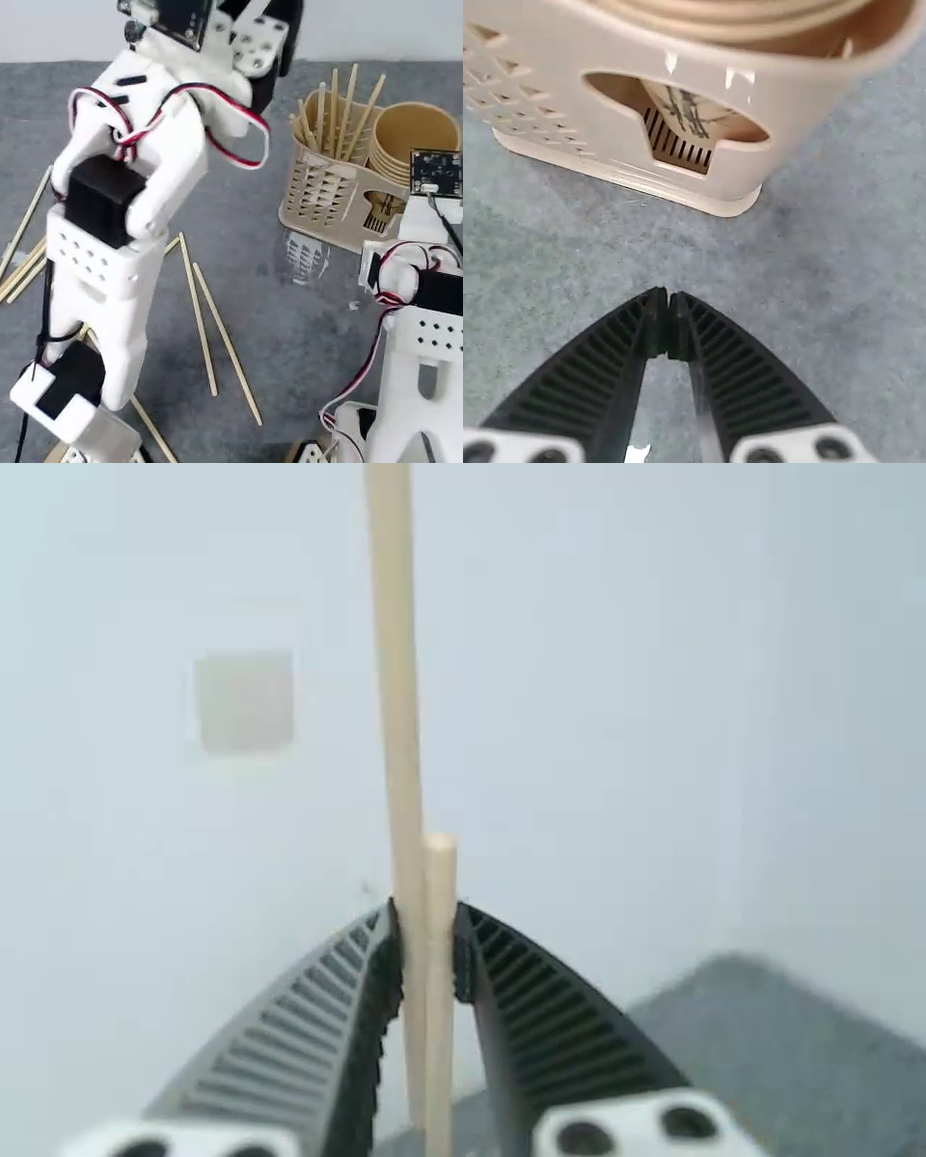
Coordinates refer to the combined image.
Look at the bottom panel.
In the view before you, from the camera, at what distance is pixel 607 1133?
71 millimetres

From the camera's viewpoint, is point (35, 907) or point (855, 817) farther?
point (855, 817)

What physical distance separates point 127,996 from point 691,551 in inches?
21.25

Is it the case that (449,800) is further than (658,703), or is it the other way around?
(658,703)

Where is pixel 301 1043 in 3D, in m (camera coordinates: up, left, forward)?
(-0.032, 0.022, 0.089)

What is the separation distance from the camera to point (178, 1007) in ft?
1.349

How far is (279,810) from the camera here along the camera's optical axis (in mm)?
413

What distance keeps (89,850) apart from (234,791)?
0.082 m

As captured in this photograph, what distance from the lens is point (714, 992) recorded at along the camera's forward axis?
2.211ft

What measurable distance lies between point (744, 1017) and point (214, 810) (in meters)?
0.529

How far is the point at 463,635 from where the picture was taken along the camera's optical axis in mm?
452

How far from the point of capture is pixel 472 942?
114 mm

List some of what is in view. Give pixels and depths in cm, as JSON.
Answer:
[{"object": "wall", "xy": [652, 680], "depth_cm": 57.0}]

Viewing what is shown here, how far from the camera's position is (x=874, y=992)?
62.5 centimetres

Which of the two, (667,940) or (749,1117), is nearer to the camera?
(749,1117)

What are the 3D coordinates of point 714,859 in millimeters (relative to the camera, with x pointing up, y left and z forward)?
(-53, -267, 691)

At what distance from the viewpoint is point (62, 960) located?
1.209ft

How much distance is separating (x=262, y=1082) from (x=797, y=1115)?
1.880ft
